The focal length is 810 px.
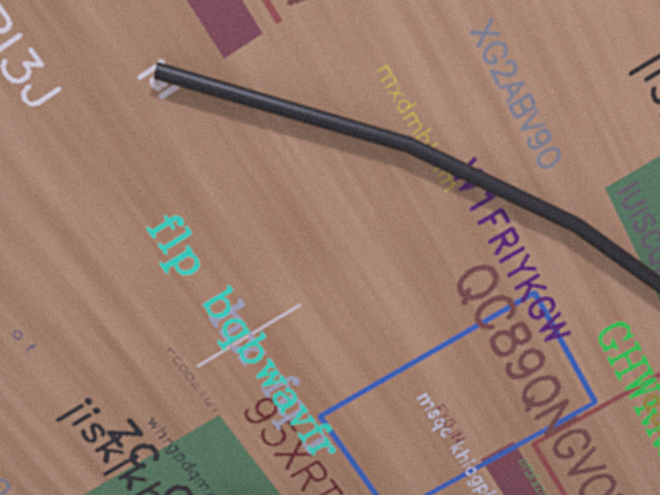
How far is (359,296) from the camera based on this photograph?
0.196m

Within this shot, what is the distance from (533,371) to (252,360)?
72 mm

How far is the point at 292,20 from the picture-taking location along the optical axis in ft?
0.572

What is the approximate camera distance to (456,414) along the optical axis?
20.9cm

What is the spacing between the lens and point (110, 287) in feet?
0.621

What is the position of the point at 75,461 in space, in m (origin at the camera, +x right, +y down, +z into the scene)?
(-0.065, 0.055, 0.203)

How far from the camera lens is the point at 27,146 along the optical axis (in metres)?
0.177

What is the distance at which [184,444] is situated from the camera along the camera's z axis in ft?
0.672

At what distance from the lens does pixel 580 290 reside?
201 mm

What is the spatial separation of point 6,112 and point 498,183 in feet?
0.362

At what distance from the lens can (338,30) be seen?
0.176 metres

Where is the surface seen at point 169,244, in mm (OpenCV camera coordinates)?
(-37, -1, 187)

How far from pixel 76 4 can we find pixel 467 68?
85mm

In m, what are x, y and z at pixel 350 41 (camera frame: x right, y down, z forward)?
(0.005, -0.045, 0.177)

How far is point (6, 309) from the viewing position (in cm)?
18.9
